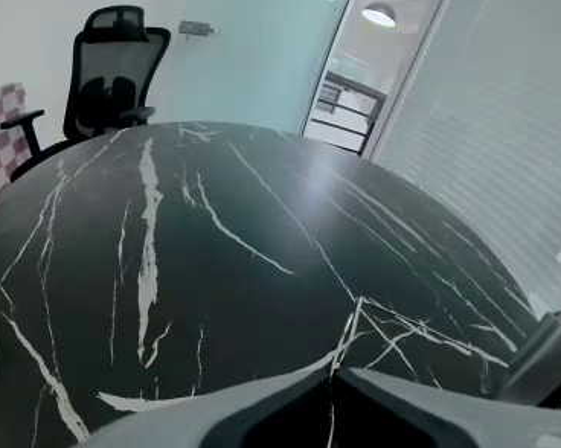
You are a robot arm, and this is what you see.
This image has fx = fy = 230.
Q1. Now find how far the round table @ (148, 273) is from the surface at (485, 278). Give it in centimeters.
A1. About 43.0 centimetres, straight-line.

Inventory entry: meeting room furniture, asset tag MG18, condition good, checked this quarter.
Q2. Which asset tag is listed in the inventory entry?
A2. The asset tag listed is MG18.

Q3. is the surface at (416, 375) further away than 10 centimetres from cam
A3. Yes.

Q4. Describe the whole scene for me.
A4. A dark table with white marble-like veins fills most of the view, with part of a black gripper at the bottom edge. Behind it are pale walls, a narrow opening into another area, and what look like white blinds on the right.

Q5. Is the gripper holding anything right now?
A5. No, the gripper doesn't appear to be holding anything.

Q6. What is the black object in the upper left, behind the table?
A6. It is an office chair with a mesh back, a headrest and armrests.

